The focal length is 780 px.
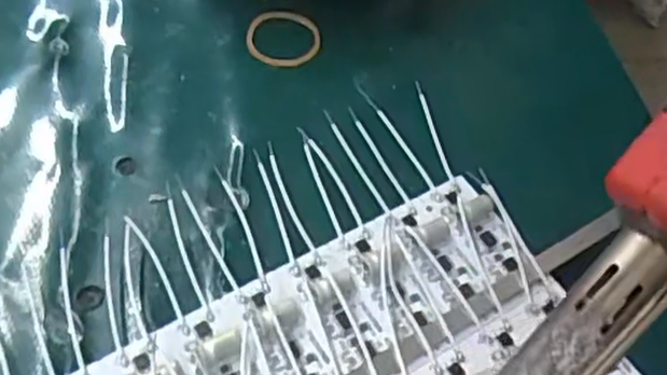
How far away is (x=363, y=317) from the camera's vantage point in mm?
229

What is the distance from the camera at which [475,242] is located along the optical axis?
24.6 centimetres

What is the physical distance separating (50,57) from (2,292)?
106 mm

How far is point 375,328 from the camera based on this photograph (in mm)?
227

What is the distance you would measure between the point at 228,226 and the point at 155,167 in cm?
3.7

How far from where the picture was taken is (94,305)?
0.234m

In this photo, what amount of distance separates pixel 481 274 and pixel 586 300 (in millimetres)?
73

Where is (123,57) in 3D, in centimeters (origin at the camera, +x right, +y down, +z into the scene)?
(-8.3, -5.2, 30.5)

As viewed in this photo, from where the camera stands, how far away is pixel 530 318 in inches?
9.15

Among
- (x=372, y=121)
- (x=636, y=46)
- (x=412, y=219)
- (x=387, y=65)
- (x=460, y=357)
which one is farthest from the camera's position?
(x=636, y=46)

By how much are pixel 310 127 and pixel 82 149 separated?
0.080 metres

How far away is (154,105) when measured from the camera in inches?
11.32

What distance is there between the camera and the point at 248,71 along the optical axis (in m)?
0.299

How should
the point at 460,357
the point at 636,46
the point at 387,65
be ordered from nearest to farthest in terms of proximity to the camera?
the point at 460,357, the point at 387,65, the point at 636,46

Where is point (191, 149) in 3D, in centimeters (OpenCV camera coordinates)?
(-5.0, -1.4, 27.4)

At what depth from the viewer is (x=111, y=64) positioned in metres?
0.301

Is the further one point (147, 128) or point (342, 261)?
point (147, 128)

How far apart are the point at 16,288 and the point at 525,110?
190mm

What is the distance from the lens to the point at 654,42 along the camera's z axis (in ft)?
4.780

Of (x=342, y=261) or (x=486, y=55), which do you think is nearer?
(x=342, y=261)

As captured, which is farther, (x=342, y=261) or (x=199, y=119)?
(x=199, y=119)

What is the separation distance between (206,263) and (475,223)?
8.6cm

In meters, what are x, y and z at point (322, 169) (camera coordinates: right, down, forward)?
(-0.003, -0.006, 0.258)
